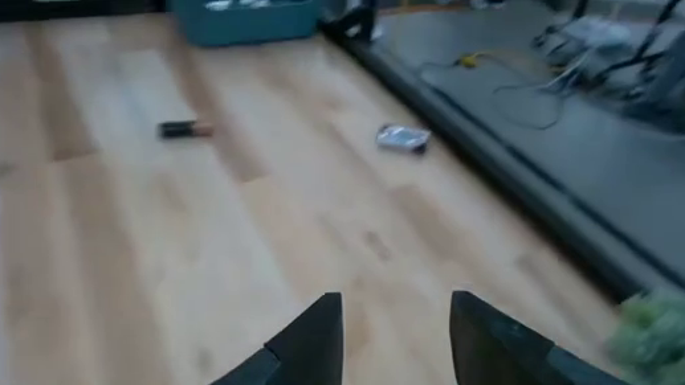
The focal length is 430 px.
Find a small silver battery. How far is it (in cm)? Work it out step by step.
Position in the image: (400, 138)
Edges: (378, 134), (426, 142)
Apparent size = √((426 - 378)² + (142 - 134)²) = 49 px
Actual size ≈ 5.2 cm
Depth = focal length × actual size / apparent size = 430 × 5.2 / 49 = 45.6 cm
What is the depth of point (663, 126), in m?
2.391
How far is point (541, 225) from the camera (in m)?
0.387
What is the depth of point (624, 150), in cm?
216.3
